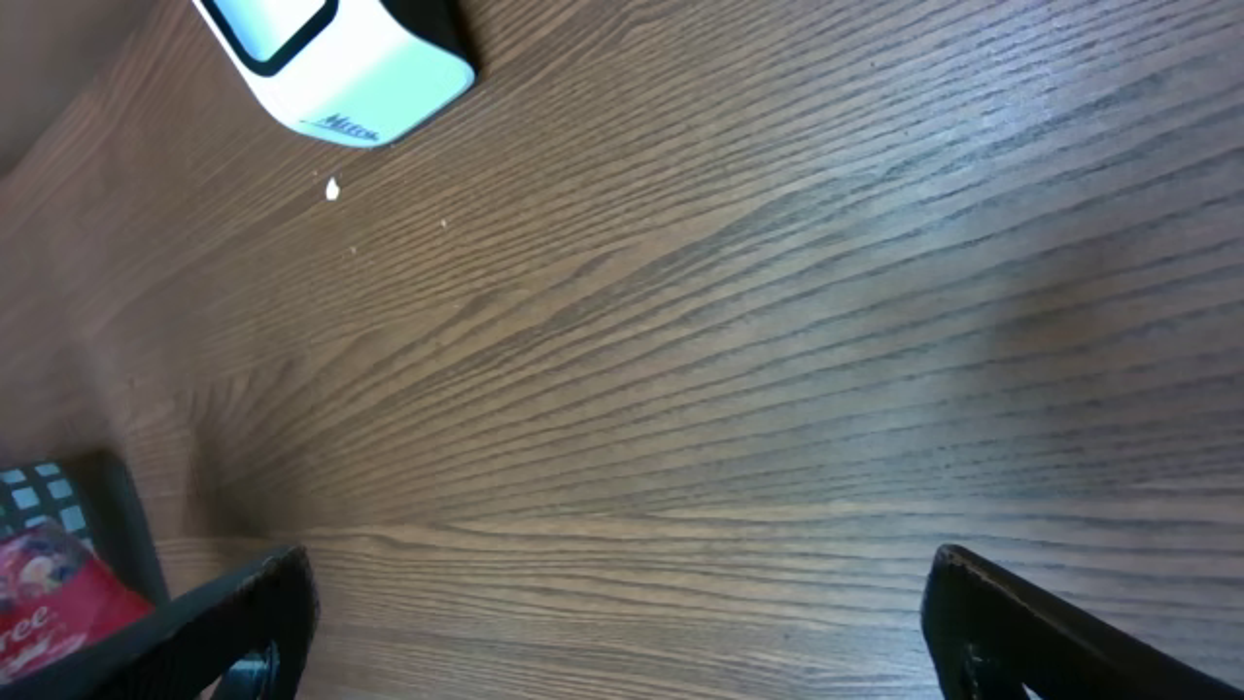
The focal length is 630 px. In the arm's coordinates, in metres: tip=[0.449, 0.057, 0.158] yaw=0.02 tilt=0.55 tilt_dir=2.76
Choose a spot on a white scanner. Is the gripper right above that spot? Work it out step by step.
White scanner: pixel (352, 65)
Spot straight below the gripper: (836, 357)
Error right in the picture ~ -0.192 m
Error up in the picture ~ 0.111 m
Picture right, in the arm's axes = (cos(yaw), sin(yaw)) = (cos(0.02), sin(0.02)) = (1.000, 0.020)
Picture up, in the arm's axes = (-sin(yaw), cos(yaw)) = (-0.020, 1.000)
Move = error right * picture right + error up * picture up = -0.192 * (1.000, 0.020) + 0.111 * (-0.020, 1.000) = (-0.194, 0.107) m
Target = tip + move = (0.449, 0.057) + (-0.194, 0.107) = (0.255, 0.164) m
Length of the move = sqrt((-0.194)**2 + 0.107**2) = 0.222 m
Lined up (within 0.02 m)? 0.222 >= 0.02, so no
